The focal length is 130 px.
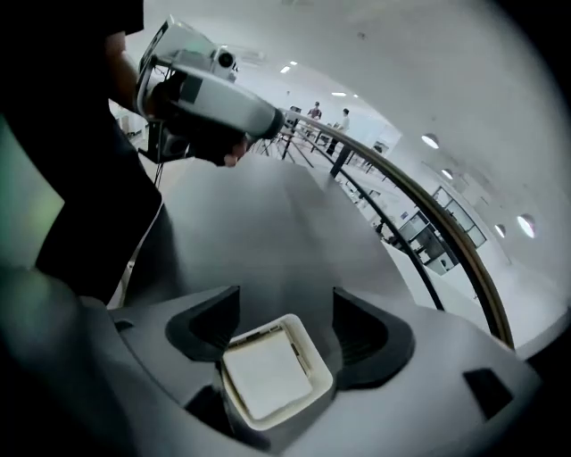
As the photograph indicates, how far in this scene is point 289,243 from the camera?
0.377 meters

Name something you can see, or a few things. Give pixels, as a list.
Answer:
- pale packet (266, 372)
- white container (322, 381)

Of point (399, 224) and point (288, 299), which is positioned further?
point (399, 224)

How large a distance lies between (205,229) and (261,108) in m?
0.309

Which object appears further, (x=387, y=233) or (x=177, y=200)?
(x=387, y=233)

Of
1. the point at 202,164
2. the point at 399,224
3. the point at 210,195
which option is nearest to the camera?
the point at 210,195

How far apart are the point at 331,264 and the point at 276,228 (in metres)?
0.196

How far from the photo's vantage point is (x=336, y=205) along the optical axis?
64.0 centimetres

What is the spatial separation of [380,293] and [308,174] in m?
0.710

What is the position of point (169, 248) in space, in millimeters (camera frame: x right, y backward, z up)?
(-260, -242, -54)

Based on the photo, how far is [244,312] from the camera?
21.8cm

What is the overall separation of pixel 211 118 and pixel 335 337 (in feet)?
1.305

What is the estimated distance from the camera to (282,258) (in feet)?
1.095

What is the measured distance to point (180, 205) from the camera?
0.331 metres

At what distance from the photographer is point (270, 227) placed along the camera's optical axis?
0.395 metres

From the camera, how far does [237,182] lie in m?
0.499

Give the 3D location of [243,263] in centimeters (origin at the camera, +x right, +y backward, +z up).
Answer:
(-9.7, -28.8, -8.8)

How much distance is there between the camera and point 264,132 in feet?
0.307
